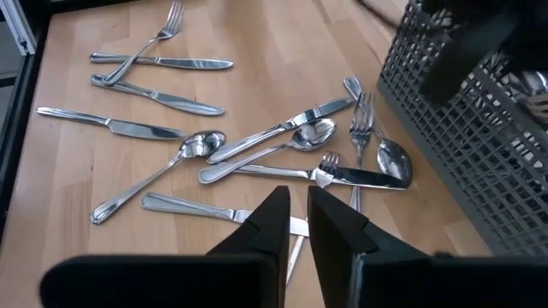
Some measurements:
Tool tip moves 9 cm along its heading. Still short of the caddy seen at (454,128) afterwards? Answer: Yes.
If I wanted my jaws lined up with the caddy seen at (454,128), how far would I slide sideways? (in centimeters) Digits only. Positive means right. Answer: 17.7
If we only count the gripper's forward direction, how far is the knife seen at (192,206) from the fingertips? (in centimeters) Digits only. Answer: 17.6
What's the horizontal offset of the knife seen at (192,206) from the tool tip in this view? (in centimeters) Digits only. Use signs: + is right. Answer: -10.2
